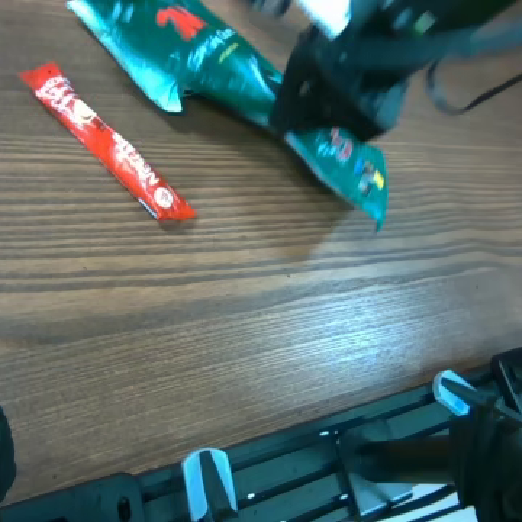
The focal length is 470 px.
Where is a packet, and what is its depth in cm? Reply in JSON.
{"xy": [110, 147], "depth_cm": 33.1}
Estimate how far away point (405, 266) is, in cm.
41.9
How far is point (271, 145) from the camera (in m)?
0.413
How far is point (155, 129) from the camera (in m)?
0.371
